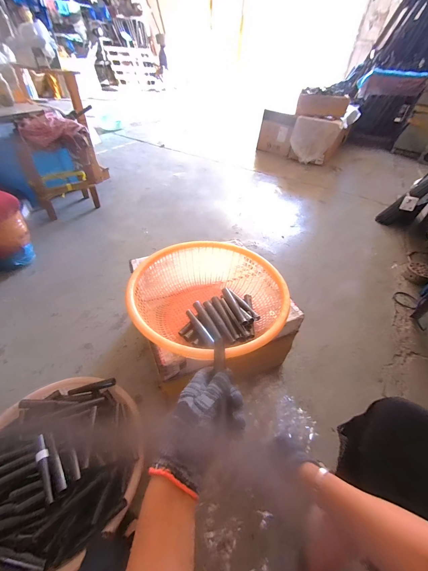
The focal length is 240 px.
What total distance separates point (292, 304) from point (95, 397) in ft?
2.135

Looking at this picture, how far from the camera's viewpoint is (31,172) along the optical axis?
55.95 inches

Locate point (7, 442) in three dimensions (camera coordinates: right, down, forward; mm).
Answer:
(-497, 378, 579)

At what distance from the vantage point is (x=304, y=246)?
1548 millimetres

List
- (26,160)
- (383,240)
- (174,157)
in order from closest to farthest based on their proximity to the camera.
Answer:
(26,160) → (383,240) → (174,157)

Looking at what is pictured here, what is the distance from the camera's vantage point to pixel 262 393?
764 mm

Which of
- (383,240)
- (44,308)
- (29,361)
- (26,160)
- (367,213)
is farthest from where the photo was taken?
(367,213)

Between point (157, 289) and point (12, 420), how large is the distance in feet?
1.626

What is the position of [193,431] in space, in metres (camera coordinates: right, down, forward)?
(-0.023, 0.161, 0.266)

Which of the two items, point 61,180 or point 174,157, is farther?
point 174,157

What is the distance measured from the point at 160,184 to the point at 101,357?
5.048 feet

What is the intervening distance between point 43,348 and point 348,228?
190.5 cm

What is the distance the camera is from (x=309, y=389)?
0.878 meters

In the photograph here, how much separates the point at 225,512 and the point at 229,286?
61.7 cm

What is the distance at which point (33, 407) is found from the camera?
0.651 m

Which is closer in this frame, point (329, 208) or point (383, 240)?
point (383, 240)

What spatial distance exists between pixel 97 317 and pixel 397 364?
1248 mm

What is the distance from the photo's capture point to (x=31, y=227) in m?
1.419

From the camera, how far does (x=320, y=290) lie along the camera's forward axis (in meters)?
1.270

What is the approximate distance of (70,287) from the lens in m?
1.112

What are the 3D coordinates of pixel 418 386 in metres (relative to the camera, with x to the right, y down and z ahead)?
(0.775, 0.384, 0.913)

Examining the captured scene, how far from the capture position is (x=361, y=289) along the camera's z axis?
1.293m

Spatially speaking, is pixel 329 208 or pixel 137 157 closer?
pixel 329 208
